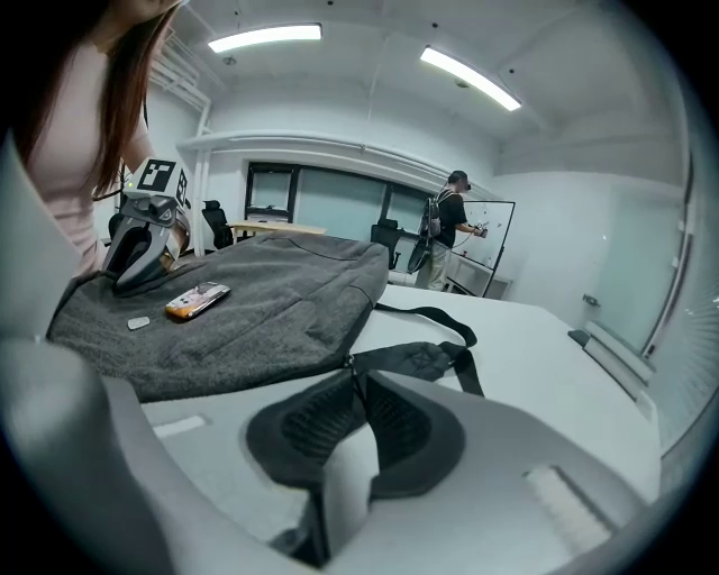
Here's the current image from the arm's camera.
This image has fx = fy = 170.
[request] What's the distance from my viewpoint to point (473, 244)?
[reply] About 7.7 ft
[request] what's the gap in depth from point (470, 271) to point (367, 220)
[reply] About 1.6 ft
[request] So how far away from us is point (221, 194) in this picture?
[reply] About 7.7 ft
